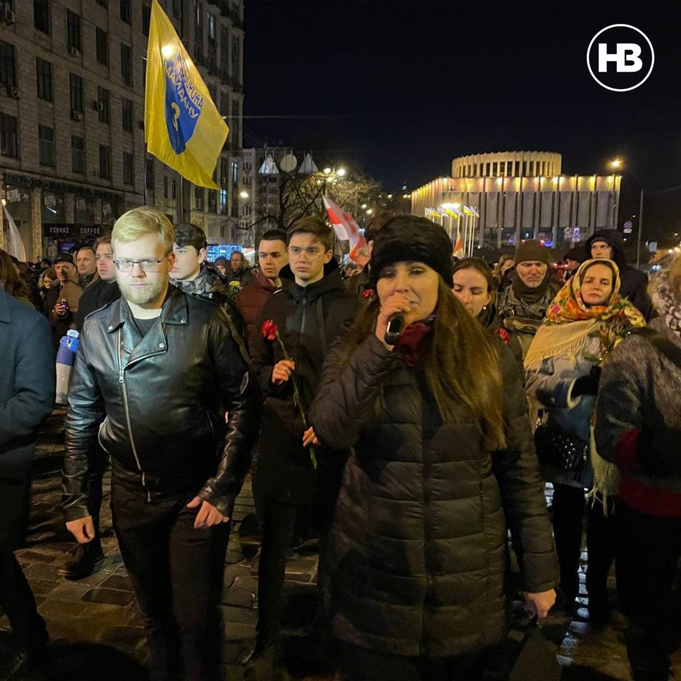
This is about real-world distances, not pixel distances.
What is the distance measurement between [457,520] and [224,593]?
2.88 m

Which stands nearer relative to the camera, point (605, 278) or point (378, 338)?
point (378, 338)

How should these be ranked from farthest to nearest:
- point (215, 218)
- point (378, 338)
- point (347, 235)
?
point (215, 218) → point (347, 235) → point (378, 338)

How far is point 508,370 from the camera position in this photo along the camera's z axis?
7.98ft

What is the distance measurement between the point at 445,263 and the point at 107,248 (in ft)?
13.2

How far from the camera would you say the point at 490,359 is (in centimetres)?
235

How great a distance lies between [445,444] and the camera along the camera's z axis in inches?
88.1

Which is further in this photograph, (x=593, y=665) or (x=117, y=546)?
(x=117, y=546)

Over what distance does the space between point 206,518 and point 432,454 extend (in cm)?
116

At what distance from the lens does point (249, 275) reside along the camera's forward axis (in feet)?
38.4

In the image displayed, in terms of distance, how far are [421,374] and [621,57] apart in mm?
14187

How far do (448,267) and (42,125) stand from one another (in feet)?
125

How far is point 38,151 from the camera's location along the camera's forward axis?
113ft

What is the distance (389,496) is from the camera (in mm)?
2260

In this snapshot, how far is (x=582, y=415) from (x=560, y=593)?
1.30m

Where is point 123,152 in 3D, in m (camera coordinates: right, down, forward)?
(-14.27, -12.36, 42.19)

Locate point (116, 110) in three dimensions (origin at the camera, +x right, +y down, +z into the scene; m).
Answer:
(-14.35, -14.67, 41.03)

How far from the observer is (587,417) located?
157 inches

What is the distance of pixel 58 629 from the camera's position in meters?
4.03

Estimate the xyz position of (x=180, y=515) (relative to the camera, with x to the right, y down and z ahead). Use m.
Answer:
(-0.73, 0.80, 2.95)

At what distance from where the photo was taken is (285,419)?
371 centimetres

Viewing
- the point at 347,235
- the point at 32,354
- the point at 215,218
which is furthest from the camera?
the point at 215,218

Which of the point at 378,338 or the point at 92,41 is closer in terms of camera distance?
the point at 378,338
